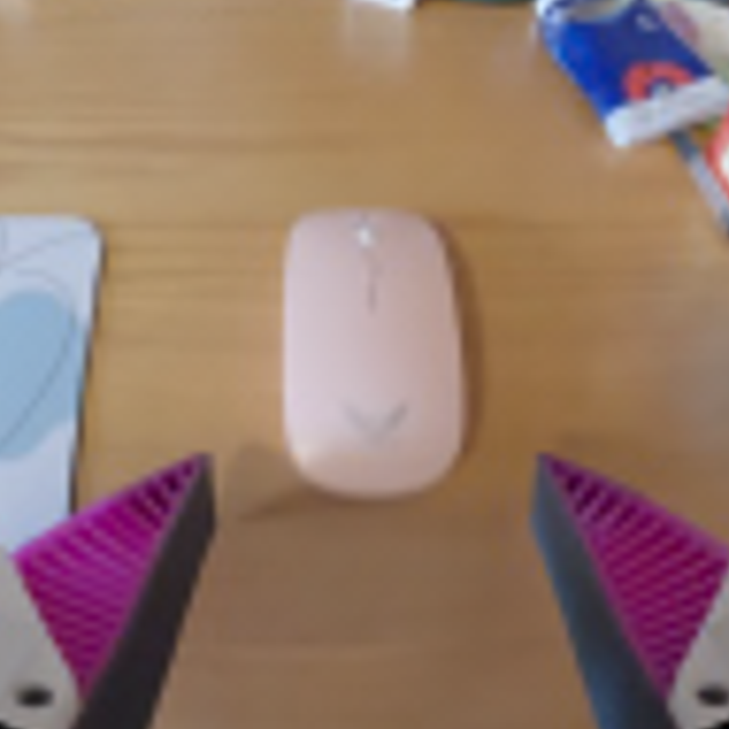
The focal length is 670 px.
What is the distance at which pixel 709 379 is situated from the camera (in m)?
0.247

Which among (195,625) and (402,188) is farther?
(402,188)

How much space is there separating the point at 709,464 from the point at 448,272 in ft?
0.413

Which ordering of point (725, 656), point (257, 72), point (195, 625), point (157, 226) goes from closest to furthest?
1. point (725, 656)
2. point (195, 625)
3. point (157, 226)
4. point (257, 72)

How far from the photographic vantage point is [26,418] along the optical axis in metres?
0.221

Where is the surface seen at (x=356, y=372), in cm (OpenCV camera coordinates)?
(-0.2, 0.3, 21.9)

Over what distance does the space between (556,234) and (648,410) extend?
8.8 centimetres

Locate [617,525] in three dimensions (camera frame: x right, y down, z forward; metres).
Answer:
(0.050, 0.035, 0.127)

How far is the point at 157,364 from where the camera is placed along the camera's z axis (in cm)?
23.8

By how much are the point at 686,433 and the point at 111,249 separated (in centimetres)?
23.9

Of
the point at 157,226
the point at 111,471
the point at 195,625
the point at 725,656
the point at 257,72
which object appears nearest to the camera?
the point at 725,656

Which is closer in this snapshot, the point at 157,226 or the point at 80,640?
the point at 80,640

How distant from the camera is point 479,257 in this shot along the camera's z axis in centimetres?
27.0

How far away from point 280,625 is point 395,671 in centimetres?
3.8

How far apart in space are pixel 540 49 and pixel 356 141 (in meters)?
0.136

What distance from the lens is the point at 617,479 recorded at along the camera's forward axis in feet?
0.746

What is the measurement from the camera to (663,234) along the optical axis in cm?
28.3

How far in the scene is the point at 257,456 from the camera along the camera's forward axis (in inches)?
8.86

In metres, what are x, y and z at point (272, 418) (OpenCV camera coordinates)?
(-0.032, 0.019, 0.232)

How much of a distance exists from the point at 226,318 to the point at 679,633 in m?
0.198

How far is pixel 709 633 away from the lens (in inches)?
3.40

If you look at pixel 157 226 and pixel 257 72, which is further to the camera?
pixel 257 72

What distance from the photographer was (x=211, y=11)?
1.114ft
